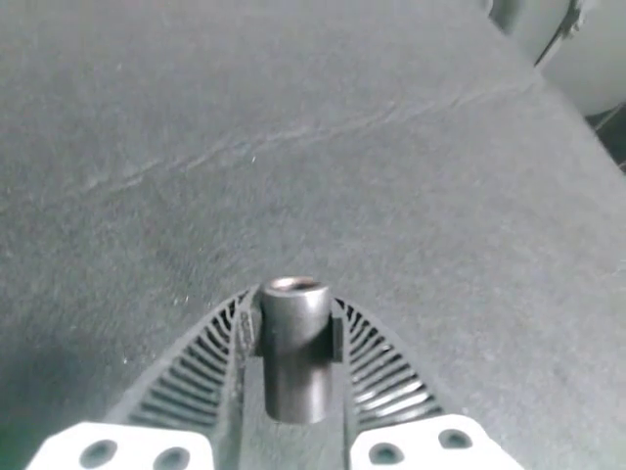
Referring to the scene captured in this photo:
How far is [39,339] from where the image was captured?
0.202 metres

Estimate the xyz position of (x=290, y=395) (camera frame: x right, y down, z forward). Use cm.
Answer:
(-0.5, 4.6, 12.4)

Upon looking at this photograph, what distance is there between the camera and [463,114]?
38.3cm

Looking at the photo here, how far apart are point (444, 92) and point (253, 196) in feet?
0.708

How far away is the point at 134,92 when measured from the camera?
0.285m

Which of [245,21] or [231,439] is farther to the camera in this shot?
[245,21]

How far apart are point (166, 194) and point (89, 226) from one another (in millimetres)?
45

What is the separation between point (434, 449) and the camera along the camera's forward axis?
0.242 feet

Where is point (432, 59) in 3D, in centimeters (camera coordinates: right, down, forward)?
(11.5, -15.6, 41.1)

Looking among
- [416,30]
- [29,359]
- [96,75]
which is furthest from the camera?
[416,30]

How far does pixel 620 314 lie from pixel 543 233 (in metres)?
0.078

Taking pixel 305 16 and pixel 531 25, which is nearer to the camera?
pixel 305 16

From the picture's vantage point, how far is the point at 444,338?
0.881 feet

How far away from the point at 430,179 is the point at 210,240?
0.173 metres

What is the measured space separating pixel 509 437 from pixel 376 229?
0.463 ft

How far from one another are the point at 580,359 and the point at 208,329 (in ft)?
0.917

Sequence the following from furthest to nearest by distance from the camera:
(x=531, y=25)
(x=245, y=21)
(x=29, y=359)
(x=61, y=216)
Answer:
(x=531, y=25) > (x=245, y=21) > (x=61, y=216) > (x=29, y=359)

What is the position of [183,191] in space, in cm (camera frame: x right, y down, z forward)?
(-7.3, -2.2, 26.1)

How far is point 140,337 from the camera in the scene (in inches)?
8.49

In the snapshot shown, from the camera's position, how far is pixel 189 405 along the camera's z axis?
0.285 feet

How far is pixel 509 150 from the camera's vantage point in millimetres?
378

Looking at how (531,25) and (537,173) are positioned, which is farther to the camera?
(531,25)

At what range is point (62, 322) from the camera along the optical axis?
0.684 feet
